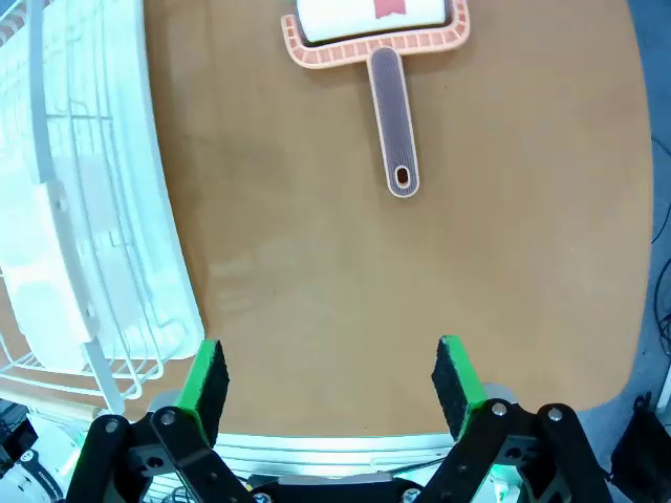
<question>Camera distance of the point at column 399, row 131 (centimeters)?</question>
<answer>~26.1 cm.</answer>
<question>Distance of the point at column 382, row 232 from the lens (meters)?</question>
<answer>~0.311 m.</answer>
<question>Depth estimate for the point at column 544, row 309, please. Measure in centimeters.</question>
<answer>~31.2 cm.</answer>
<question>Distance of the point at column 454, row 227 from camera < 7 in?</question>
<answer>No.</answer>
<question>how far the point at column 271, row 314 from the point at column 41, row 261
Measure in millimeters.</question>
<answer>~209 mm.</answer>
